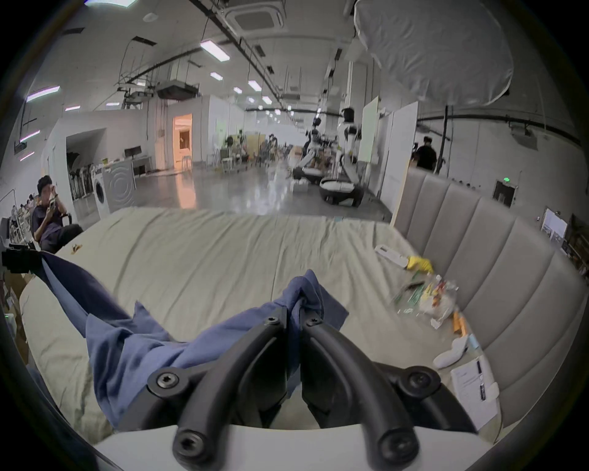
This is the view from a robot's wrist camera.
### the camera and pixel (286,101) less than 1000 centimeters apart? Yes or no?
Yes

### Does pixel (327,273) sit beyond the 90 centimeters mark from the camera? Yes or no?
No

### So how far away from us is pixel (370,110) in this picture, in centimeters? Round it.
297 centimeters

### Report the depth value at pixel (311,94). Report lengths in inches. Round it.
223 inches

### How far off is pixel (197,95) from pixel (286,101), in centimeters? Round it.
370 centimeters

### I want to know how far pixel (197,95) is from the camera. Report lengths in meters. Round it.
4.67 meters

